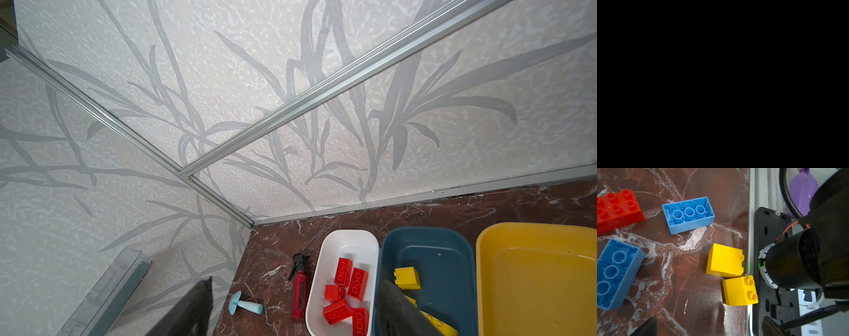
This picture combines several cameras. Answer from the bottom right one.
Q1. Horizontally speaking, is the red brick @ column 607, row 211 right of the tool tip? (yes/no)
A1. no

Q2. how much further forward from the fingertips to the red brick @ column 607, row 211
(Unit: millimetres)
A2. 79

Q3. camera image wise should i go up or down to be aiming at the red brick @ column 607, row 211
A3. up

